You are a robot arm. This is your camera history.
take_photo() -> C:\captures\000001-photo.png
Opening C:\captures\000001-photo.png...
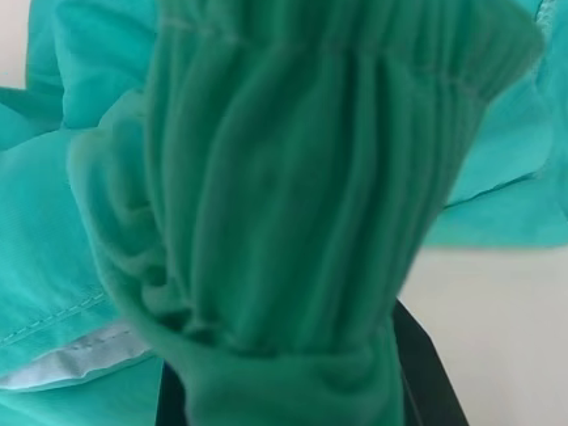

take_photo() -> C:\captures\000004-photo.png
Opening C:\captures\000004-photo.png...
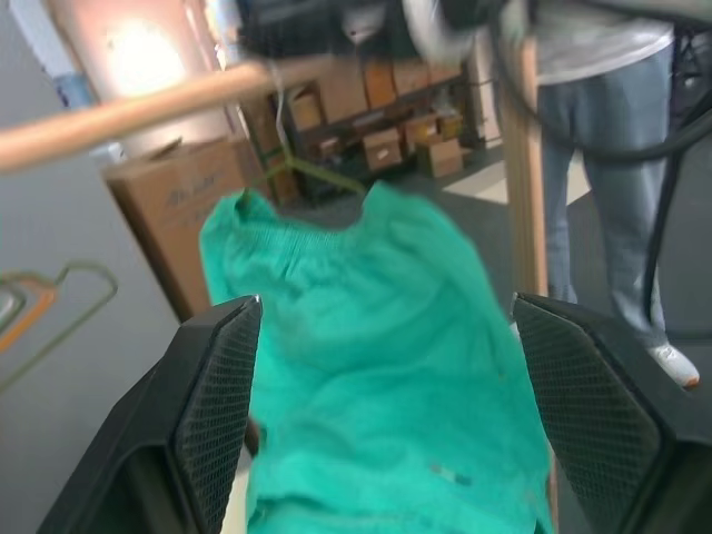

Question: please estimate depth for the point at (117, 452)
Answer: Roughly 6.0 centimetres

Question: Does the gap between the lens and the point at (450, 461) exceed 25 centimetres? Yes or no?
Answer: Yes

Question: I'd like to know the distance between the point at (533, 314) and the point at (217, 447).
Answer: Roughly 7.1 centimetres

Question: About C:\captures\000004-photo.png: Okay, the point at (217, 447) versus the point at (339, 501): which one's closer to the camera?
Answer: The point at (217, 447)

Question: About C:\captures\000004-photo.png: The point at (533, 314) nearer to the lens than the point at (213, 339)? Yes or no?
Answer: No

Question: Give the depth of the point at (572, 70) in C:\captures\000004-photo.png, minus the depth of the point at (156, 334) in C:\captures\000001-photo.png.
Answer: 84.1 centimetres

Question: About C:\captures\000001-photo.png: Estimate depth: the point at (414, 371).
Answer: Roughly 6.9 centimetres

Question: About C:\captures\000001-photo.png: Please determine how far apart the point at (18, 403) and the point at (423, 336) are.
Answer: Roughly 10.6 centimetres

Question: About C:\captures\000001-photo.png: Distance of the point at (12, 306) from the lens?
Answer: Roughly 11.6 centimetres

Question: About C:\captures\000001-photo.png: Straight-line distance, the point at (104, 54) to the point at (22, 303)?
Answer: Roughly 6.1 centimetres

